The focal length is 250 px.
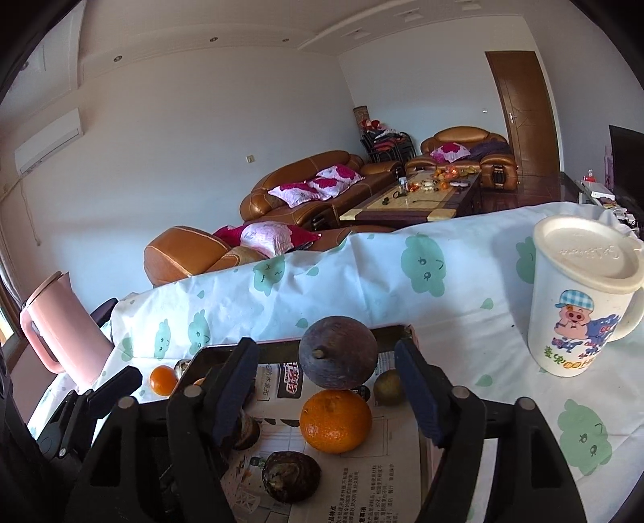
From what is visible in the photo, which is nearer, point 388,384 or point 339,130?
point 388,384

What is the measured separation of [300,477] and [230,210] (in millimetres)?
2763

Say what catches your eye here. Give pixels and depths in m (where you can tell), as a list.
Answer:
- lidded mug (580, 306)
- pink jug (60, 322)
- tin box (407, 332): 0.169 m
- small orange (163, 380): 0.224 m

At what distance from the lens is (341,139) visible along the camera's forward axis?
362.2cm

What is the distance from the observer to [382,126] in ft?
12.257

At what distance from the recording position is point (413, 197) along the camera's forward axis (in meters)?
1.583

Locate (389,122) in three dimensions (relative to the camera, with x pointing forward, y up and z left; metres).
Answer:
(3.621, 2.724, -1.139)

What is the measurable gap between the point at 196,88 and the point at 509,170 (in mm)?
3767

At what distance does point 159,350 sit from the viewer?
309mm

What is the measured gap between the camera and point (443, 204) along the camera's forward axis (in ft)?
4.374

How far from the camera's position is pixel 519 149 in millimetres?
2533

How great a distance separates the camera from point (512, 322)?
17.7 cm

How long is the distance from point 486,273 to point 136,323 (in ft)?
1.671

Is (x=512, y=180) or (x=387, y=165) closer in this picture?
(x=512, y=180)

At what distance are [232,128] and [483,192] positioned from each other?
3.126 metres

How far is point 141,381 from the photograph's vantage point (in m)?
0.139

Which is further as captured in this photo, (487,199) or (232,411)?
(487,199)

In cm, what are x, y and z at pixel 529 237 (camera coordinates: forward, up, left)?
(19.4, 4.3, -21.8)
